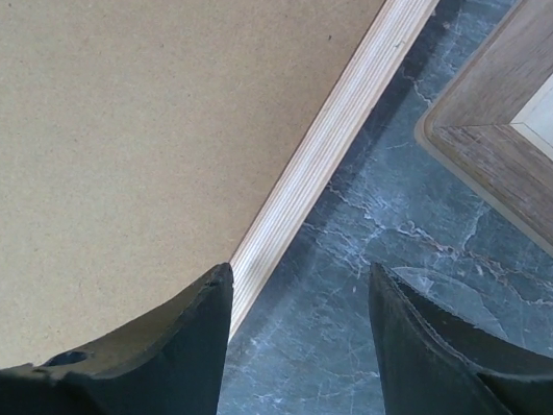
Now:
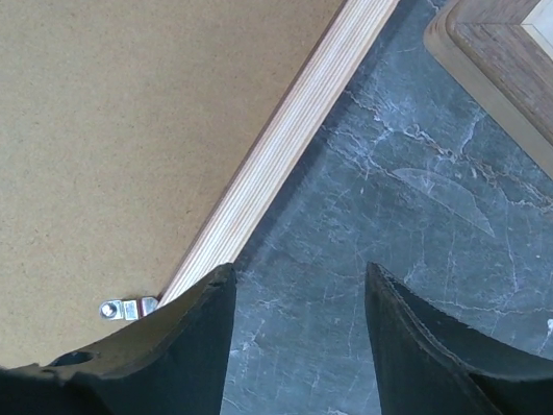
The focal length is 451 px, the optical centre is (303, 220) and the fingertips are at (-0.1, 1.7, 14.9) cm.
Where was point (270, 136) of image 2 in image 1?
[255, 231]
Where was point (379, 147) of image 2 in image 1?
[371, 245]
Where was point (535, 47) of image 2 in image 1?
[529, 147]
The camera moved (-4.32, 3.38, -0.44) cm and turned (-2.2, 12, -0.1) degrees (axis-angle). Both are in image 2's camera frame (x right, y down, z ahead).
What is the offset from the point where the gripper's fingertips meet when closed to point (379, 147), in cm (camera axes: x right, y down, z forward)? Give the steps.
In image 1: (371, 245)
Lens distortion: small
Without the rotation = (371, 245) rotated by (2.2, -12, 0.1) degrees = (276, 227)
Parallax in x = 276 − 379 = -103 px
Pixels from centre = 276 − 303 = -27 px
Depth = (focal length × move right − pixels from centre × move ahead) ÷ parallax = (451 × (-4.32) − (-27) × (-0.44)) ÷ (-103) = (-1948.32 − 11.88) ÷ (-103) = -1960.2 ÷ (-103) = 19.0 cm
Right of the camera = (x − centre x) × depth ÷ focal length = (379 − 303) × 19.0 ÷ 451 = 3.2 cm
Down from the camera = (y − centre y) × depth ÷ focal length = (147 − 220) × 19.0 ÷ 451 = -3.1 cm
From the fingertips = (right, down, depth) − fingertips = (3.2, -3.1, 19.0) − (-0.1, 1.7, 14.9) = (3.3, -4.8, 4.1) cm
Would the fingertips close on that exact spot? no
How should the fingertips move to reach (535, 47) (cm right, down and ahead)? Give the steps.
In image 1: (529, 147)
Lens distortion: small
Without the rotation = (529, 147) rotated by (2.2, -12, 0.1) degrees = (422, 136)
Parallax in x = 422 − 535 = -113 px
Pixels from centre = 422 − 303 = 119 px
Depth = (focal length × move right − pixels from centre × move ahead) ÷ parallax = (451 × (-4.32) − 119 × (-0.44)) ÷ (-113) = (-1948.32 − (-52.36)) ÷ (-113) = -1895.96 ÷ (-113) = 16.8 cm
Right of the camera ≈ 8.8 cm
Down from the camera ≈ -6.5 cm
From the fingertips = (right, down, depth) − fingertips = (8.8, -6.5, 16.8) − (-0.1, 1.7, 14.9) = (8.9, -8.2, 1.9) cm
Would the fingertips close on that exact spot? no
